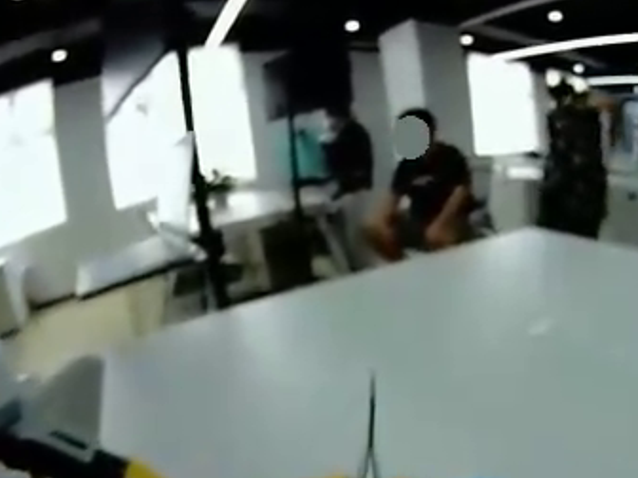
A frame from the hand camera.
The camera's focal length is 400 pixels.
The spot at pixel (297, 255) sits 2.54 m from the camera.
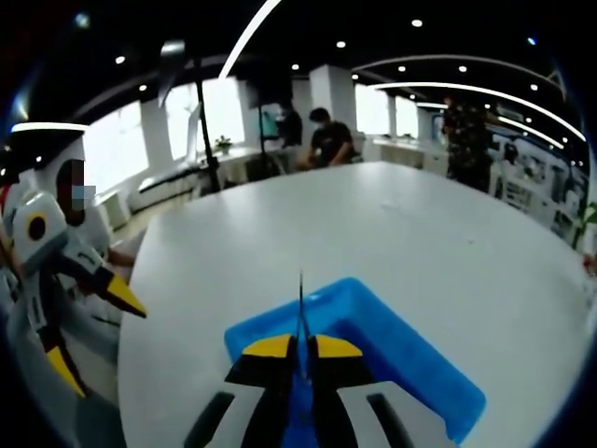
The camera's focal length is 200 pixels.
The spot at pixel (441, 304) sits 0.19 m from the camera.
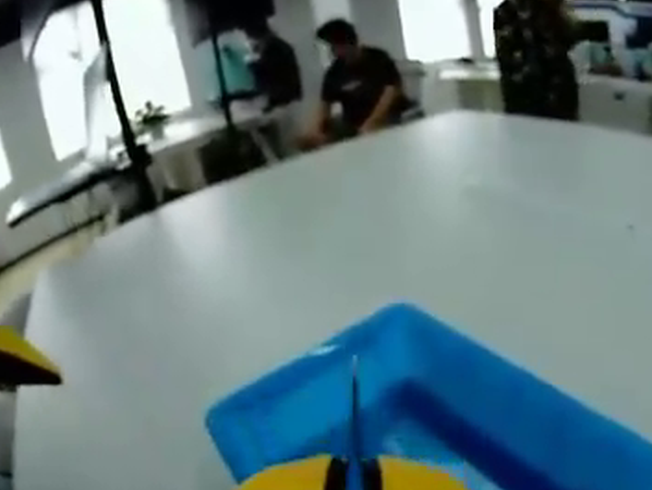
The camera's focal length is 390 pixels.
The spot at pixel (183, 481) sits 0.18 m from the camera.
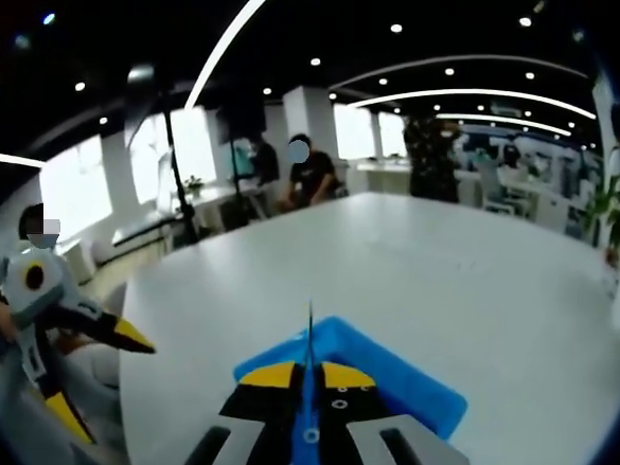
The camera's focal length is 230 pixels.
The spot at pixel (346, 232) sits 0.63 m from the camera.
